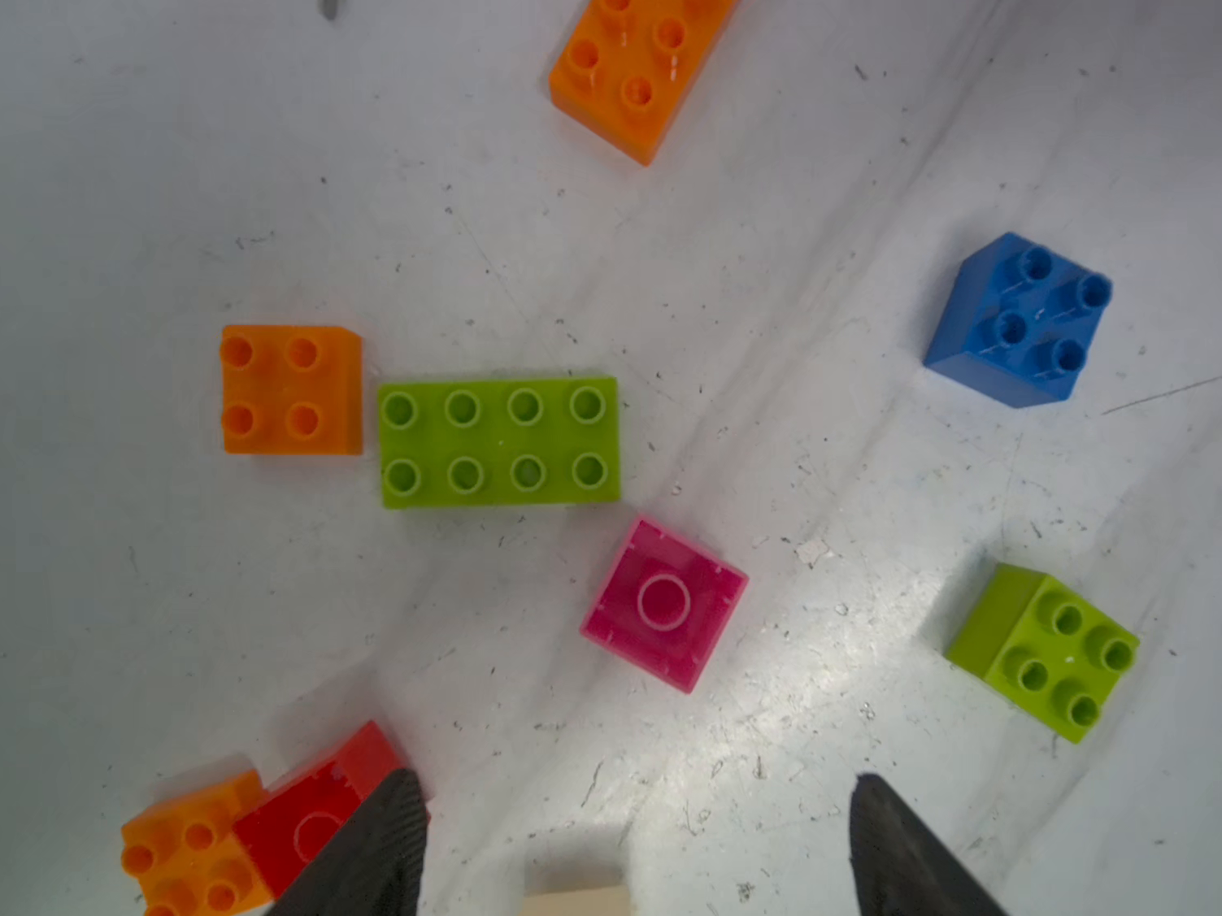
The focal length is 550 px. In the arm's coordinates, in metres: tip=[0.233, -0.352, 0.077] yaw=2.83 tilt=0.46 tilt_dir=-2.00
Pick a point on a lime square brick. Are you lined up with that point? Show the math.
Lime square brick: pixel (1040, 641)
Where the gripper would land: (629, 676)
Offset right in the picture ≈ 0.105 m
Offset up in the picture ≈ 0.013 m
Picture right, in the arm's axes = (cos(yaw), sin(yaw)) = (cos(2.83), sin(2.83)) = (-0.952, 0.307)
Picture up, in the arm's axes = (-sin(yaw), cos(yaw)) = (-0.307, -0.952)
Move = offset right × picture right + offset up × picture up = 0.105 × (-0.952, 0.307) + 0.013 × (-0.307, -0.952) = (-0.104, 0.020) m
Target = tip + move = (0.233, -0.352) + (-0.104, 0.020) = (0.129, -0.332) m
Distance to move = √((-0.104)² + 0.020²) = 0.106 m
Lined up (within 0.02 m)? 0.106 ≥ 0.02, so no
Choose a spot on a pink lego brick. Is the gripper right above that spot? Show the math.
Pink lego brick: pixel (671, 591)
Where the gripper would land: (629, 676)
Offset right in the picture ≈ 0.010 m
Offset up in the picture ≈ 0.026 m
Picture right, in the arm's axes = (cos(yaw), sin(yaw)) = (cos(2.83), sin(2.83)) = (-0.952, 0.307)
Picture up, in the arm's axes = (-sin(yaw), cos(yaw)) = (-0.307, -0.952)
Move = offset right × picture right + offset up × picture up = 0.010 × (-0.952, 0.307) + 0.026 × (-0.307, -0.952) = (-0.018, -0.022) m
Target = tip + move = (0.233, -0.352) + (-0.018, -0.022) = (0.215, -0.374) m
Distance to move = √((-0.018)² + (-0.022)²) = 0.028 m
Lined up (within 0.02 m)? 0.028 ≥ 0.02, so no
